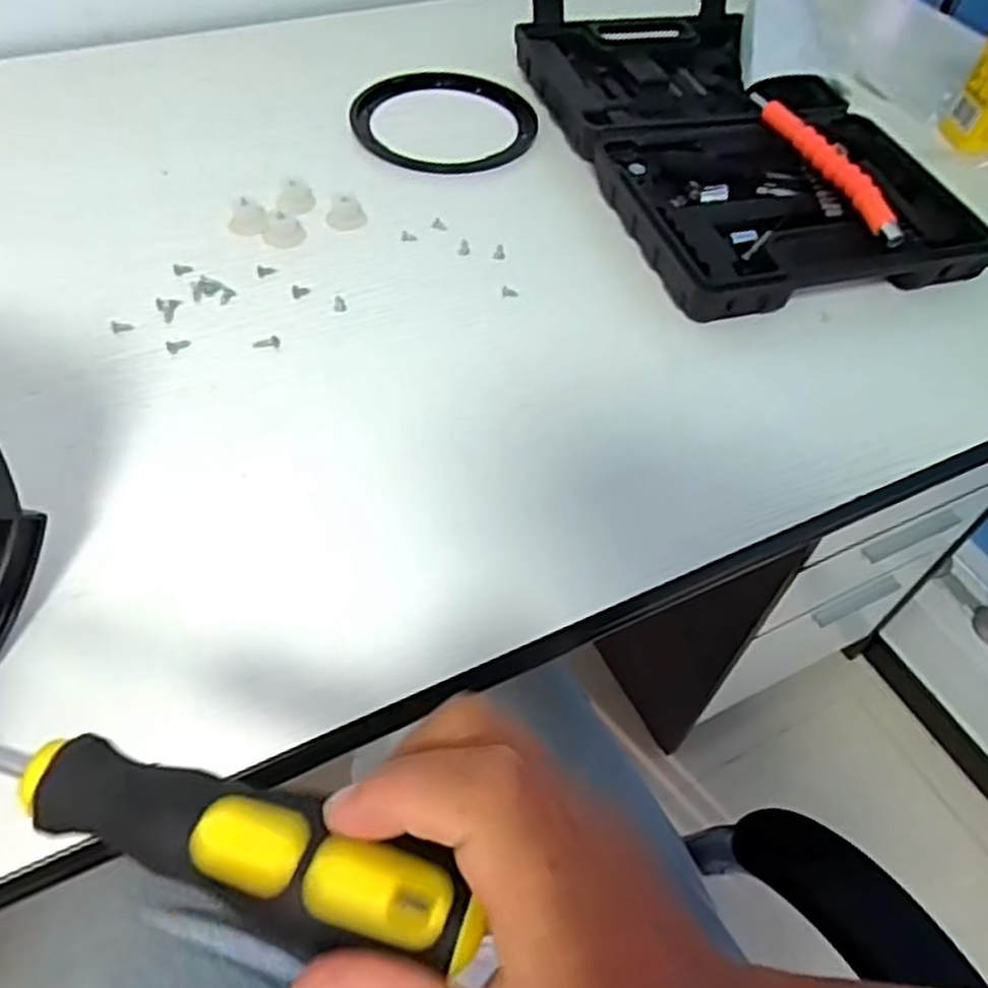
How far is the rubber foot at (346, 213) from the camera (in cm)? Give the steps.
Endpoints: (325, 218), (367, 218)
Actual size ≈ 2.6 cm
Size in the image = 367 − 325 = 42 px
Focal length ≈ 810 px
Depth = focal length × actual size / size in the image = 810 × 2.6 / 42 = 50.1 cm
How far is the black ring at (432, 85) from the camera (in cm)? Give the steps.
Endpoints: (349, 123), (538, 123)
Actual size ≈ 13.6 cm
Size in the image = 538 − 349 = 189 px
Depth = focal length × actual size / size in the image = 810 × 13.6 / 189 = 58.3 cm
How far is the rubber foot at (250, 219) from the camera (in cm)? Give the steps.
Endpoints: (247, 197), (247, 236)
Actual size ≈ 2.4 cm
Size in the image = 236 − 197 = 39 px
Depth = focal length × actual size / size in the image = 810 × 2.4 / 39 = 49.8 cm
